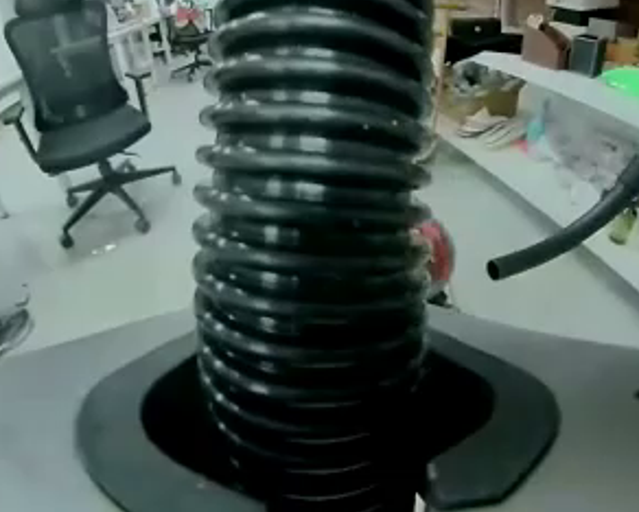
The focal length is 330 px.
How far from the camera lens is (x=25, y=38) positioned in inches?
38.14

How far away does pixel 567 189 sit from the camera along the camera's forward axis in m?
1.028

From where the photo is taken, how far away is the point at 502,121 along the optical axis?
1.317m

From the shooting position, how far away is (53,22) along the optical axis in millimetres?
1011

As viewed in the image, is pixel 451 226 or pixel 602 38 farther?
pixel 451 226

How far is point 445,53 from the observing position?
1135 mm

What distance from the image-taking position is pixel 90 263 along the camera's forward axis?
1.273 metres

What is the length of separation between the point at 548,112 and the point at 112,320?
186.9cm

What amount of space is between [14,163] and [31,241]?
131.8 centimetres

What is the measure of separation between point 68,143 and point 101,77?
425 millimetres

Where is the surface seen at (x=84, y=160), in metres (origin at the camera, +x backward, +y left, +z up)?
(-1.090, 0.917, 0.310)

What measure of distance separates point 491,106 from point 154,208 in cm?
168.4

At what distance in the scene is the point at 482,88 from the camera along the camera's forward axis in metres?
1.265

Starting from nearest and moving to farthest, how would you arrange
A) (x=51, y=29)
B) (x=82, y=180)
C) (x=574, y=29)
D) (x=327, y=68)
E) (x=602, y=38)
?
(x=327, y=68) → (x=602, y=38) → (x=574, y=29) → (x=51, y=29) → (x=82, y=180)

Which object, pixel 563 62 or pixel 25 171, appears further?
pixel 25 171

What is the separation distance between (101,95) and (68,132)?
0.882 ft

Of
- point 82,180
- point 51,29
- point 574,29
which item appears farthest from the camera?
point 82,180

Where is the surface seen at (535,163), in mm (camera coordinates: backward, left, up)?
(-1168, -867, 318)

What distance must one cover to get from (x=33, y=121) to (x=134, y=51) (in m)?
2.237

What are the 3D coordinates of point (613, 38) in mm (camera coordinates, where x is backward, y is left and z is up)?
(-771, -1070, 662)

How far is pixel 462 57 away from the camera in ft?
3.564

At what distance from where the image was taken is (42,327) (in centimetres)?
105.5

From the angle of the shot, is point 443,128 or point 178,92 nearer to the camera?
point 443,128
